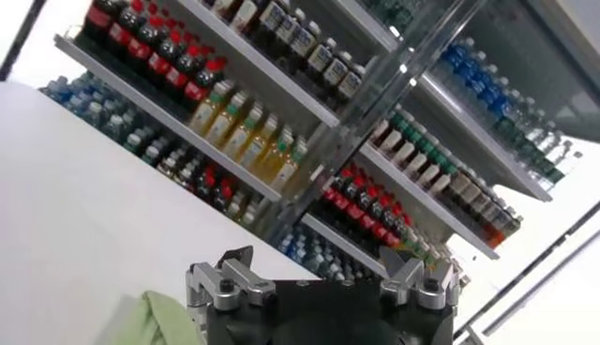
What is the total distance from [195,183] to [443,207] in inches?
39.82

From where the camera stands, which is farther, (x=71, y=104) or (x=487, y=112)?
(x=487, y=112)

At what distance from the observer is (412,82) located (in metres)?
1.008

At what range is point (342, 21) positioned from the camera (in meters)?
1.227

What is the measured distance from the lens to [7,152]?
0.384 meters

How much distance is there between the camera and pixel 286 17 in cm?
104.6

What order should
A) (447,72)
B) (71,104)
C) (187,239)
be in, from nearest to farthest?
(187,239), (71,104), (447,72)

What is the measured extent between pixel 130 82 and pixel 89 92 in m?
0.249

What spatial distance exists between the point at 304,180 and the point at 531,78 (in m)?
1.161

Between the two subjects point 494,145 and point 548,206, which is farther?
point 548,206

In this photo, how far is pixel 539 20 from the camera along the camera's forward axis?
1.059 meters

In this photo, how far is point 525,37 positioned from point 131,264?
1619mm

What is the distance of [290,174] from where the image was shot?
1.178m

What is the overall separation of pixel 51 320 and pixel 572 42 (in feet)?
5.186

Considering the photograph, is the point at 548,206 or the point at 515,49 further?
the point at 548,206

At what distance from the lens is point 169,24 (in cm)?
109.0

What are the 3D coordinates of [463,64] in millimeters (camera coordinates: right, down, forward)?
(629, -435, 1182)

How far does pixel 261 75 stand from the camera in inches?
52.67

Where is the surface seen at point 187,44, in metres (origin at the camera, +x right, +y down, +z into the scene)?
(-0.398, -0.467, 1.081)

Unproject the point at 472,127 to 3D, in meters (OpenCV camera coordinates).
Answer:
(0.687, -0.197, 1.222)

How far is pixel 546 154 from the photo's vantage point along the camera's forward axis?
4.253 ft

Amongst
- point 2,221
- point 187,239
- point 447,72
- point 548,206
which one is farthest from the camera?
point 548,206

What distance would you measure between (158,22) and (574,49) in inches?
58.27
